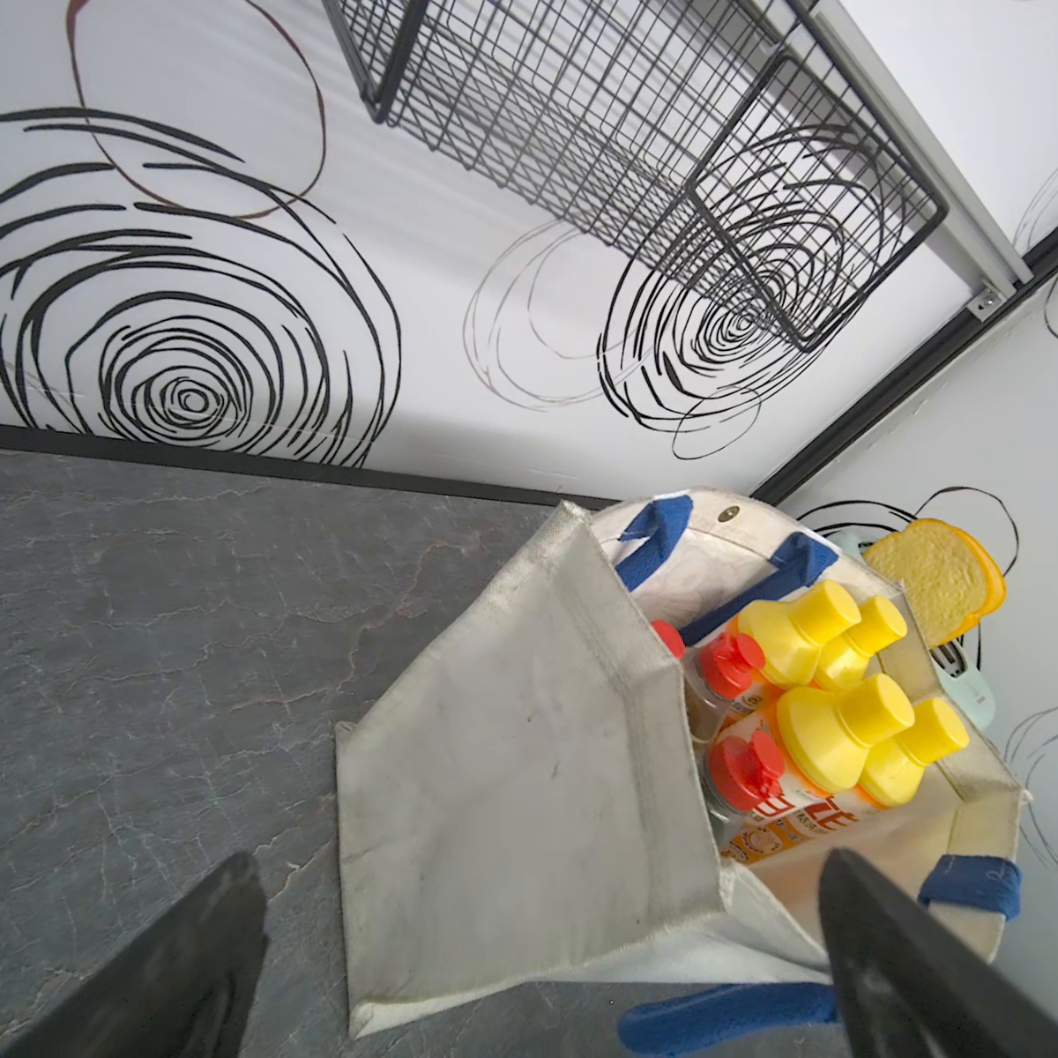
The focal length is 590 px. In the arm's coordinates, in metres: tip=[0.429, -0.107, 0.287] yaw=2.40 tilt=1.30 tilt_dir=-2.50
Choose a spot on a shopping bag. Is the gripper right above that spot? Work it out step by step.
Shopping bag: pixel (524, 777)
Going straight down, the gripper lands at: (188, 1053)
Error right in the picture ≈ 0.074 m
Error up in the picture ≈ 0.077 m
Picture right, in the arm's axes = (cos(yaw), sin(yaw)) = (cos(2.40), sin(2.40)) = (-0.737, 0.675)
Picture up, in the arm's axes = (-sin(yaw), cos(yaw)) = (-0.675, -0.737)
Move = error right · picture right + error up · picture up = 0.074 · (-0.737, 0.675) + 0.077 · (-0.675, -0.737) = (-0.107, -0.007) m
New position = tip + move = (0.429, -0.107) + (-0.107, -0.007) = (0.322, -0.114) m
Distance to move = √((-0.107)² + (-0.007)²) = 0.107 m
Lined up (within 0.02 m)? 0.107 ≥ 0.02, so no
